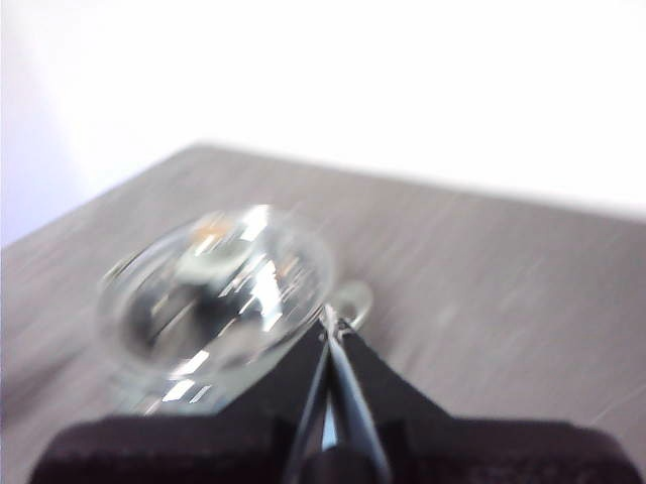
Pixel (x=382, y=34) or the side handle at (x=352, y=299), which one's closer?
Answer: side handle at (x=352, y=299)
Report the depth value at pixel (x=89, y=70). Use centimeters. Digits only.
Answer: 118.9
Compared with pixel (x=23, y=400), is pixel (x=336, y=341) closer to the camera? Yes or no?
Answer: yes
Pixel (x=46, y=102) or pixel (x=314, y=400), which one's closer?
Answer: pixel (x=314, y=400)
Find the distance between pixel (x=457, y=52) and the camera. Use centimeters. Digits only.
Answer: 72.9
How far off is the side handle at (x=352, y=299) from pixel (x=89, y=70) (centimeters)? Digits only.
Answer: 110.2
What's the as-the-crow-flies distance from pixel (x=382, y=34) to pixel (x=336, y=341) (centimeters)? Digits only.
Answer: 76.7
